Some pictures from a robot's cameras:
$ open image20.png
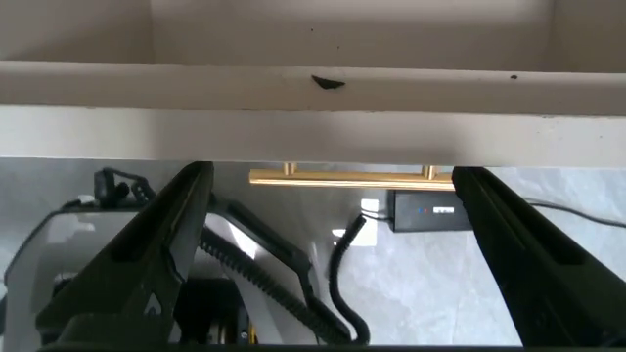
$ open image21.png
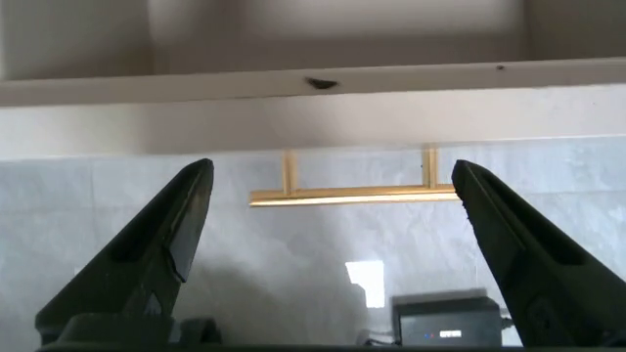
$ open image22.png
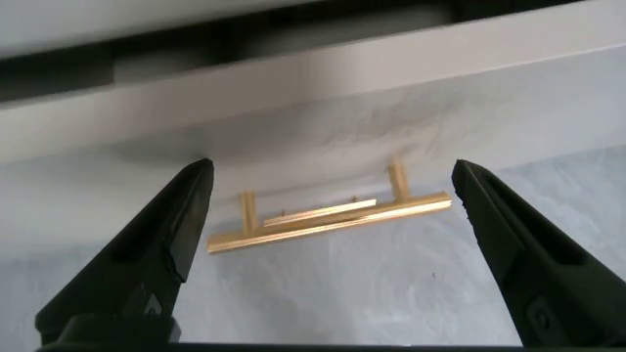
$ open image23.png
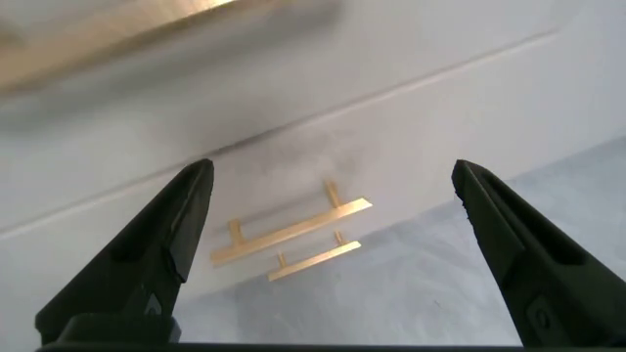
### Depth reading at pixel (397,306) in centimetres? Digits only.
68.5

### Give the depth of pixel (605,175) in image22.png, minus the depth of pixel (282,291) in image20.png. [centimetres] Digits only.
20.0

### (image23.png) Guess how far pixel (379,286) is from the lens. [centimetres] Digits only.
70.2

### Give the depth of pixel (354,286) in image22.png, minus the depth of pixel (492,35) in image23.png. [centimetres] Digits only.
43.3

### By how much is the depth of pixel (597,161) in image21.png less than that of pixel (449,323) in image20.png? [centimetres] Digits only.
11.6

